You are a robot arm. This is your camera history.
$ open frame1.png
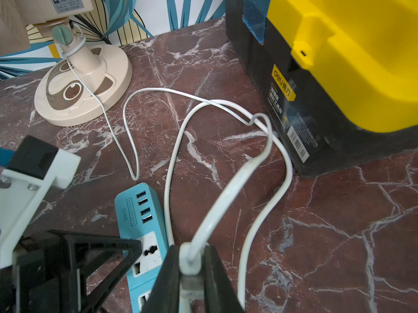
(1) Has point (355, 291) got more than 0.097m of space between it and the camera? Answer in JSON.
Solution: {"result": true}
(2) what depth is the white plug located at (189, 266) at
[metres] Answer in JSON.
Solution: {"result_m": 0.077}
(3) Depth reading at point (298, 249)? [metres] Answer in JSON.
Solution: {"result_m": 0.213}
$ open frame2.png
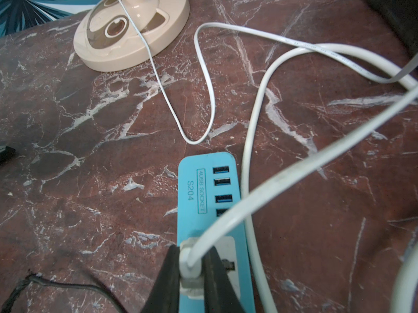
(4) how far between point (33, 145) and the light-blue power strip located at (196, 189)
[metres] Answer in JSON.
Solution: {"result_m": 0.269}
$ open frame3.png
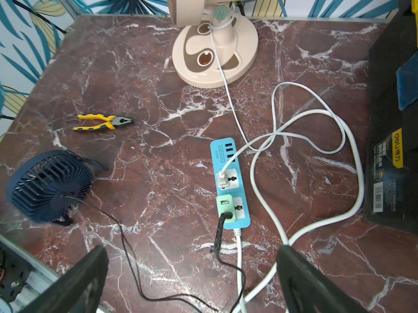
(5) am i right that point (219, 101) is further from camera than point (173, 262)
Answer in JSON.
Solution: {"result": true}
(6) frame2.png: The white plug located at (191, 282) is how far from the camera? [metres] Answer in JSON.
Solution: {"result_m": 0.073}
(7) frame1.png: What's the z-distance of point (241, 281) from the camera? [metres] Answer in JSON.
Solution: {"result_m": 0.178}
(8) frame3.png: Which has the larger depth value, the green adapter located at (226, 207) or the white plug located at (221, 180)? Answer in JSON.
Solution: {"result": "white plug"}
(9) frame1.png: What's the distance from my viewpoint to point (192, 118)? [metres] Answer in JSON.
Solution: {"result_m": 0.306}
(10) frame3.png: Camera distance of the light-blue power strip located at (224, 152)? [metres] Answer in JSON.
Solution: {"result_m": 0.353}
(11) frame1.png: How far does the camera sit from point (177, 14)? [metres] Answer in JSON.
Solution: {"result_m": 0.436}
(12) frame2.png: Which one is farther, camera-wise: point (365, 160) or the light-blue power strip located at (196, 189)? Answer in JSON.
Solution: {"result": "point (365, 160)"}
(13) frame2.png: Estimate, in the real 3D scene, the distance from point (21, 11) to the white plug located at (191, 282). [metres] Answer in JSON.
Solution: {"result_m": 0.702}
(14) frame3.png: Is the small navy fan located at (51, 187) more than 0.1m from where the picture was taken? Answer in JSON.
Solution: {"result": true}
